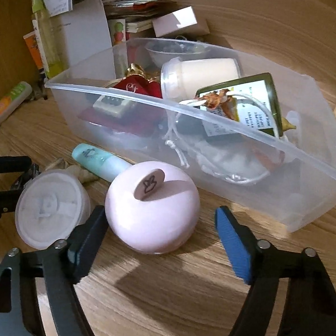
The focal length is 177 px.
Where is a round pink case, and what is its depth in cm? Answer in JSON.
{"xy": [152, 205], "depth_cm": 9.2}
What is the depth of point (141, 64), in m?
0.253
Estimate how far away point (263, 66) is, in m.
0.162
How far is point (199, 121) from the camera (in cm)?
8.9
